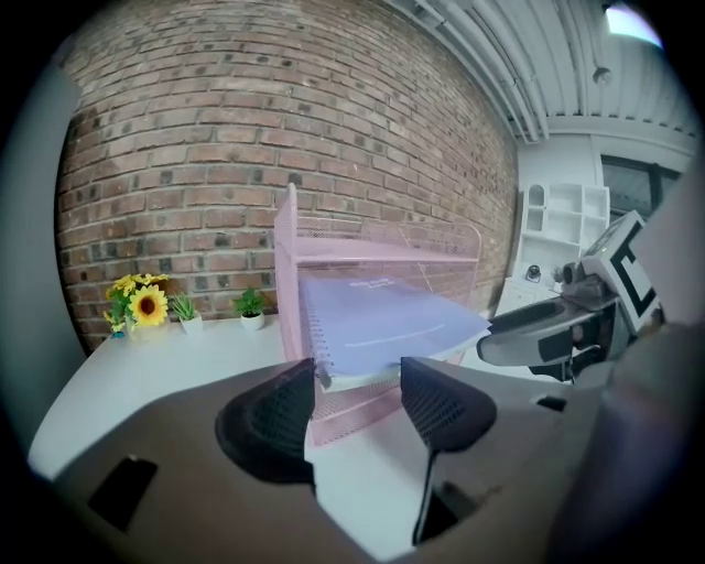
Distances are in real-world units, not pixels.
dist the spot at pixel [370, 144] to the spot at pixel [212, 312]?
Roughly 73.7 cm
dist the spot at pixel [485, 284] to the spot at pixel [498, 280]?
Roughly 51.3 cm
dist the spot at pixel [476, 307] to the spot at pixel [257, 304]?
Roughly 172.6 cm
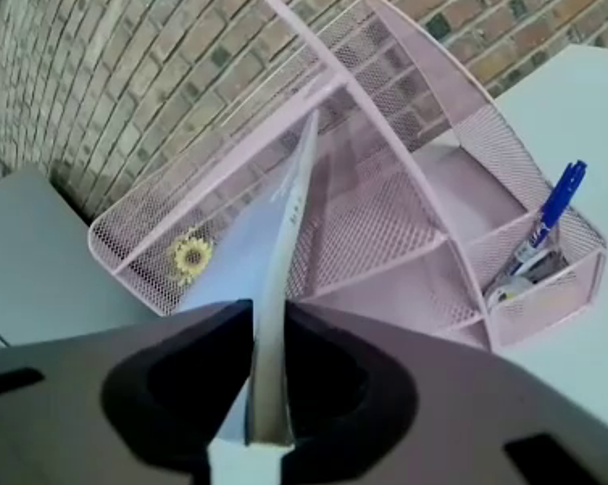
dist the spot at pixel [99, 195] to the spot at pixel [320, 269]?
Roughly 91.9 cm
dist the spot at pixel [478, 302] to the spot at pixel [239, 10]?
Roughly 53.6 cm
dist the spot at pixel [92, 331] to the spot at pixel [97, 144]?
Roughly 60.3 cm
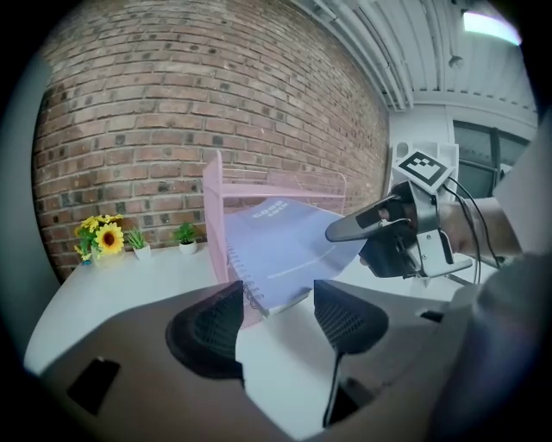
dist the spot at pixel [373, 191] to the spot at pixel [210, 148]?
Roughly 193.0 cm
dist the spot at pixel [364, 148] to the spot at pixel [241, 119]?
Roughly 126.9 cm
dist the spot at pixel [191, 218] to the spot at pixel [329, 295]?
Roughly 52.5 cm
